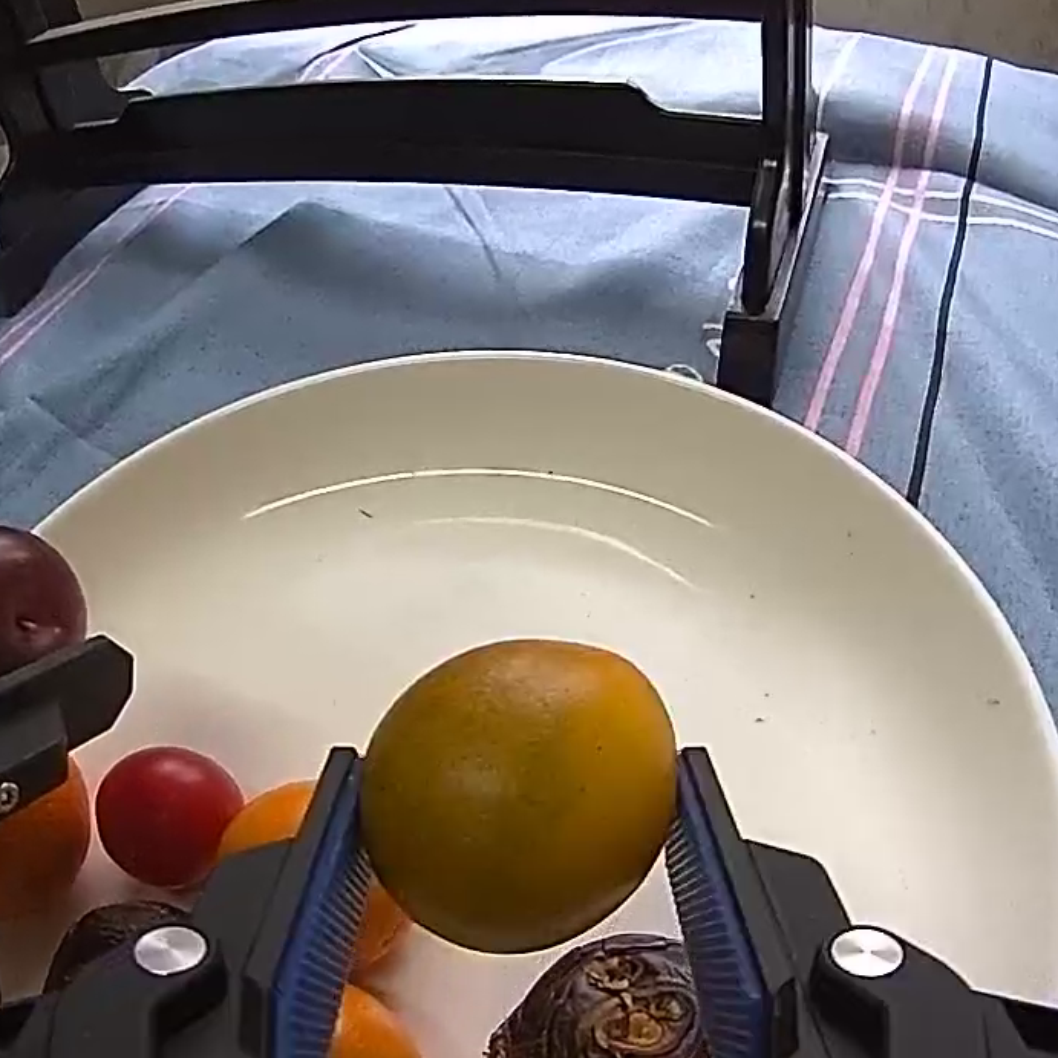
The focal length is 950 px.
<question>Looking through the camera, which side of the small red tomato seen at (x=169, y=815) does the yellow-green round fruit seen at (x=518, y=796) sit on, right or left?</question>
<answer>right</answer>
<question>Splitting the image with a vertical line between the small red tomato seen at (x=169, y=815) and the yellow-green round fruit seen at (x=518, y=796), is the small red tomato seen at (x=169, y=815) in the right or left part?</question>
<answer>left</answer>
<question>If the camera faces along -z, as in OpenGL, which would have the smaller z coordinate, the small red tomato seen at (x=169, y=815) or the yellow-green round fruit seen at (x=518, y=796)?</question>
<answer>the small red tomato</answer>
